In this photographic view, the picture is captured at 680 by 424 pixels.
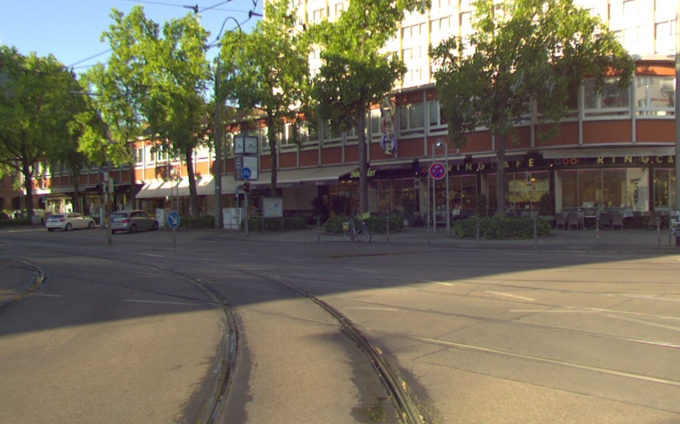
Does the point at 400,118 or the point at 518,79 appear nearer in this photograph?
the point at 518,79

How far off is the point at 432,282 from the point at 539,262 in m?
5.10

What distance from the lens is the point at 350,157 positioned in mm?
39210

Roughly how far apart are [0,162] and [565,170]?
2337 inches

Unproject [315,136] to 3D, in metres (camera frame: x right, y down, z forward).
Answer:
(-1.71, -5.24, 44.04)

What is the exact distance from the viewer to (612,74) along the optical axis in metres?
28.0

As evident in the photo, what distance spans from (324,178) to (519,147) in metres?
13.0

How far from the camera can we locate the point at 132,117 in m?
52.7

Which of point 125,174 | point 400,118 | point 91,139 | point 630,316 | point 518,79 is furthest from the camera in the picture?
point 125,174

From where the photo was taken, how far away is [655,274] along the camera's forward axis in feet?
41.1

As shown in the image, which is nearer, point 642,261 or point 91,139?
point 642,261

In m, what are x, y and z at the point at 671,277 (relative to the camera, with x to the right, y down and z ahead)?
(6.67, 1.28, 12.06)

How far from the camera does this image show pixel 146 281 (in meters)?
14.4

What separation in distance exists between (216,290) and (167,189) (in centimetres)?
4567

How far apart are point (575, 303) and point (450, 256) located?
10297 millimetres

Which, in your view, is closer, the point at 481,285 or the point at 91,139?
the point at 481,285

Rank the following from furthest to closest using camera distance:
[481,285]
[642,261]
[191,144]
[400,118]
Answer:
[191,144]
[400,118]
[642,261]
[481,285]

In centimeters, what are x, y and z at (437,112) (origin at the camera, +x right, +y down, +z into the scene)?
(548, -547, 3426)

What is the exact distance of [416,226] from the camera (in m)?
36.2

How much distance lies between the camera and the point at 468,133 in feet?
98.8

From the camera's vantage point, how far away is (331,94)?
32.1 m

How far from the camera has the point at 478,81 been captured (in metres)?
25.9

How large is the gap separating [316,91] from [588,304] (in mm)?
25158
